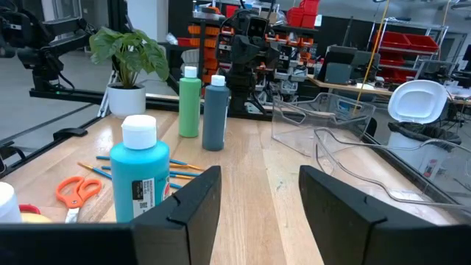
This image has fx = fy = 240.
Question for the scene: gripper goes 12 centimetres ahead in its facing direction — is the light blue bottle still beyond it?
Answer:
No
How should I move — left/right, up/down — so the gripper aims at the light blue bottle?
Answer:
Left: 9.0 centimetres and down: 4.6 centimetres
